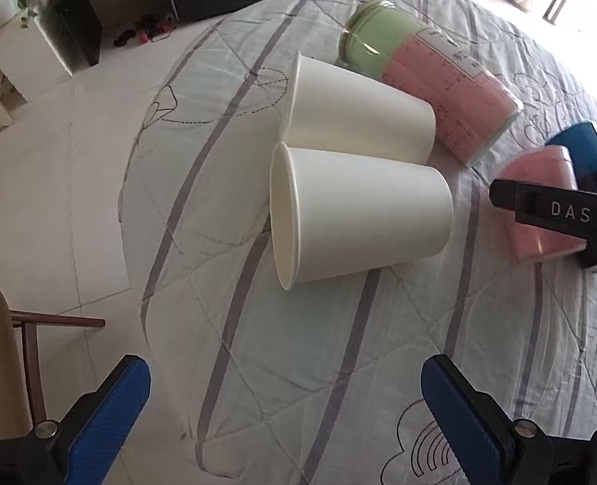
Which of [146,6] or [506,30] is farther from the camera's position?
[146,6]

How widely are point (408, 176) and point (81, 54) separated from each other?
1871mm

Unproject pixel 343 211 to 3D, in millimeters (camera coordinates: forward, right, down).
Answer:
(144, 20, -13)

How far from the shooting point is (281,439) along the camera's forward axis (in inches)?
6.53

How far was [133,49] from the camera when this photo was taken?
125.7 centimetres

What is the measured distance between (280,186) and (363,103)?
0.066 metres

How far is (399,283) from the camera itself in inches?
7.77

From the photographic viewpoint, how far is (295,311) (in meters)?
0.189

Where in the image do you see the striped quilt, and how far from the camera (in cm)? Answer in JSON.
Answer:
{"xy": [318, 339], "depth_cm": 18.4}

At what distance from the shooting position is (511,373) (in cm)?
17.9

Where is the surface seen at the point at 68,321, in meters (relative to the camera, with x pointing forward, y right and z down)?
(0.720, -0.611, 0.204)

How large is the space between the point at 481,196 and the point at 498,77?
0.159 m

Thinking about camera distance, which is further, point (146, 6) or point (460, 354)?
point (146, 6)

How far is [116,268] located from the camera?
928mm

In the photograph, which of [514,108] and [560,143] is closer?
[514,108]

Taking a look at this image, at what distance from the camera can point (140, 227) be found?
21.2cm

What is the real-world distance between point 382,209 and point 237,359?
0.113m

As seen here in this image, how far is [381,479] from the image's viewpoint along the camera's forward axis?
0.514 ft
